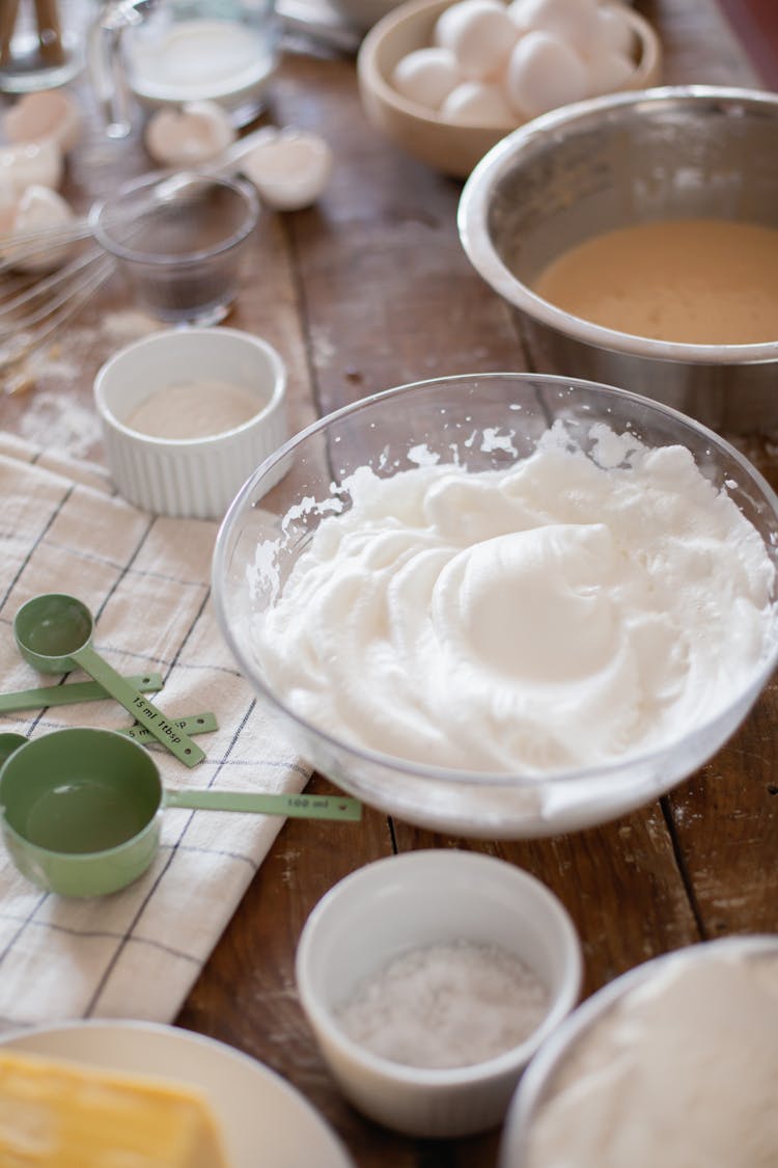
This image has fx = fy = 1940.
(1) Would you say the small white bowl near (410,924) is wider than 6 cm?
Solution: yes
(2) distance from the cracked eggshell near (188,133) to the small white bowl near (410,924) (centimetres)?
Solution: I'd say 51.4 cm.
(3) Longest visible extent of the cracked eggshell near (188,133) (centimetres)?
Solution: Roughly 4.7 cm at its longest.
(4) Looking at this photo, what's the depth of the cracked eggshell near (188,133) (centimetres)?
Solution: It's 102.0 cm away.
